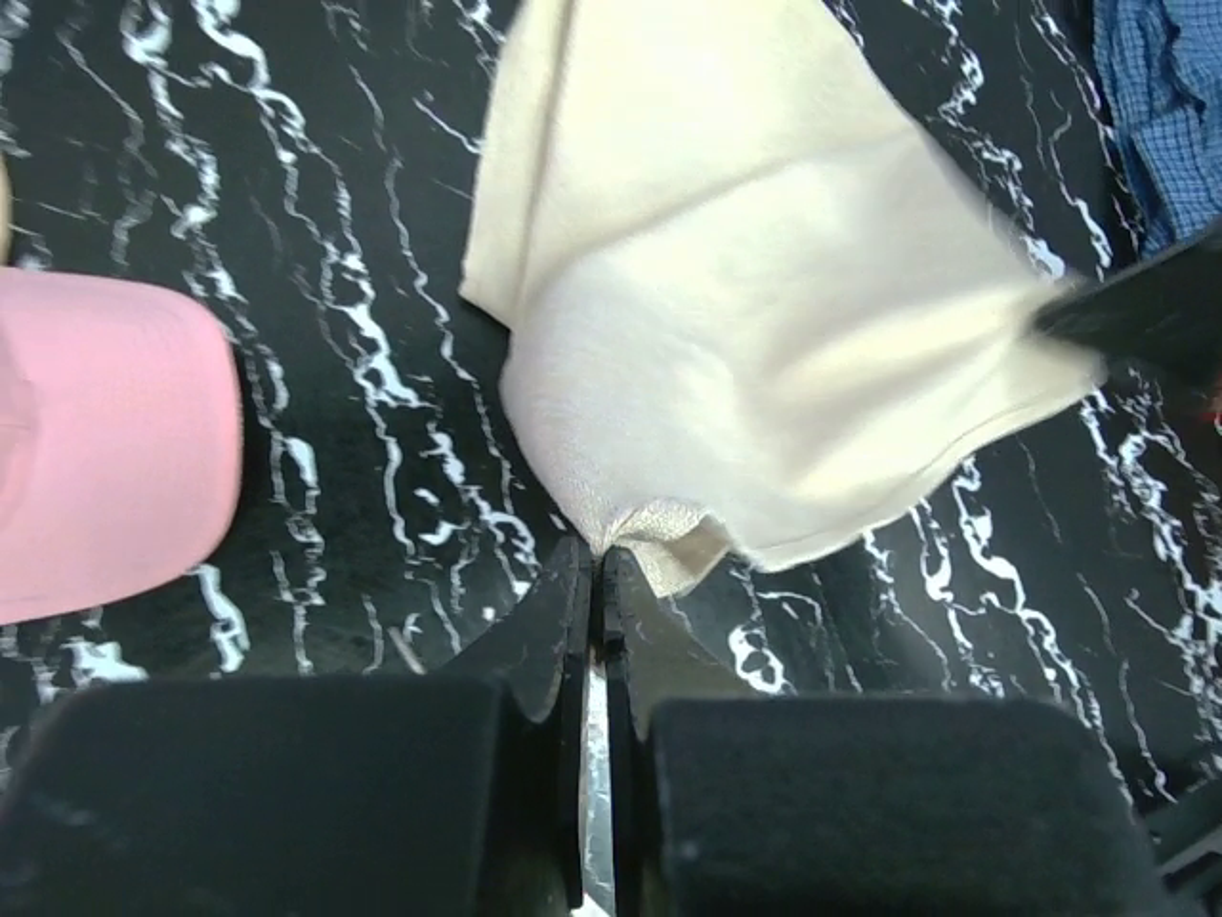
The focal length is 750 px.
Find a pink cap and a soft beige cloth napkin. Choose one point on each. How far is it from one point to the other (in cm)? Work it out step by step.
Pink cap: at (121, 409), depth ≈ 31.4 cm
Soft beige cloth napkin: at (766, 306), depth ≈ 40.9 cm
Offset in the image plane ≈ 30.0 cm
Depth offset = 40.9 - 31.4 = 9.5 cm
Total distance = √(offset in the image plane² + depth offset²) = √(30.0² + 9.5²) = 31.5 cm
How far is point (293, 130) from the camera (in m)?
0.40
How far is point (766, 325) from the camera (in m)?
0.40
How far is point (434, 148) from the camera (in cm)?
42.0
